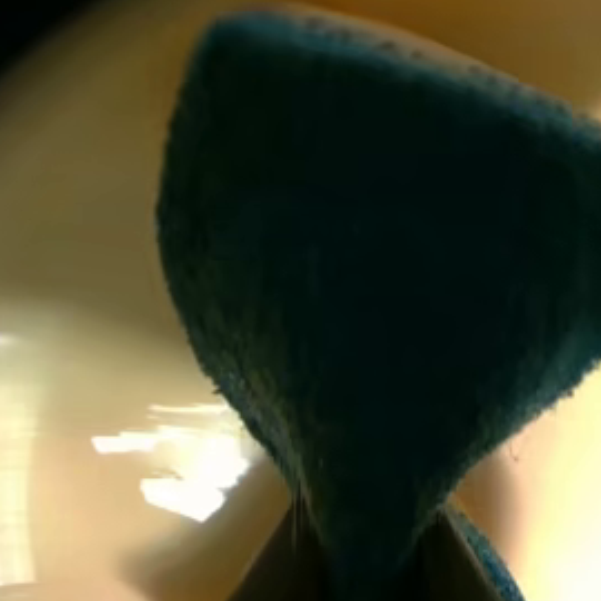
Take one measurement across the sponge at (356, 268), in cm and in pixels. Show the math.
Physical size ≈ 5.5 cm
Edge pixels: (181, 99), (521, 426)
Apparent size = √((521 − 181)² + (426 − 99)²) = 472 px
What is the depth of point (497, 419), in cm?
7.6
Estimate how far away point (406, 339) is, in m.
0.07
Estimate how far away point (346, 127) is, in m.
0.08
